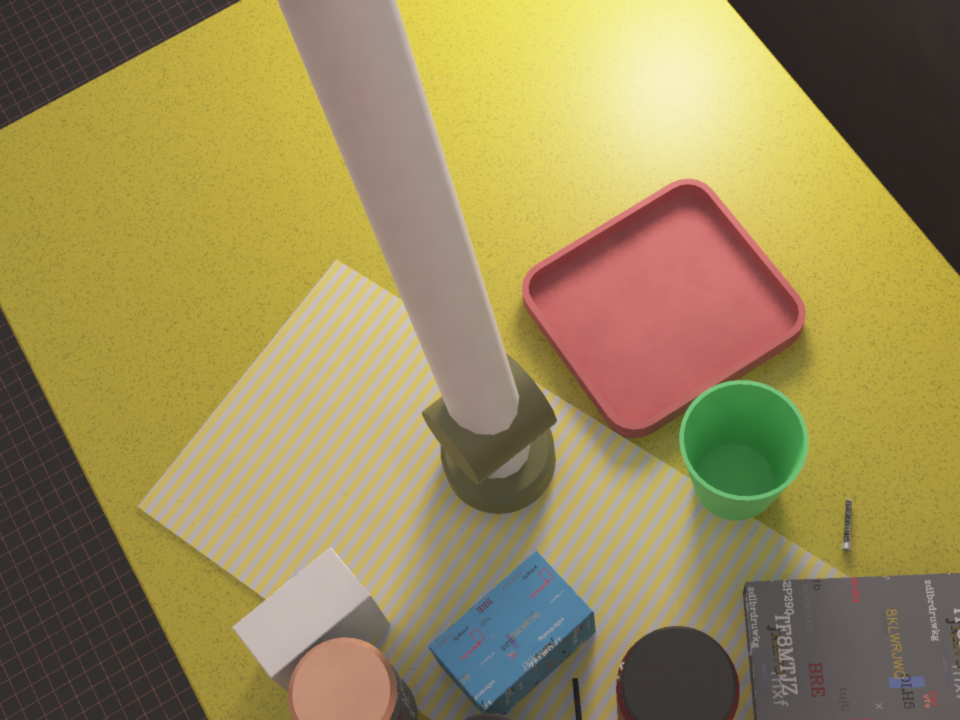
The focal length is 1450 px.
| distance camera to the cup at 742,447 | 111.5 centimeters |
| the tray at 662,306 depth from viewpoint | 117.1 centimeters |
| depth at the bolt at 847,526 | 108.4 centimeters |
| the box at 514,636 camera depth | 101.1 centimeters |
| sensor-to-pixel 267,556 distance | 112.1 centimeters |
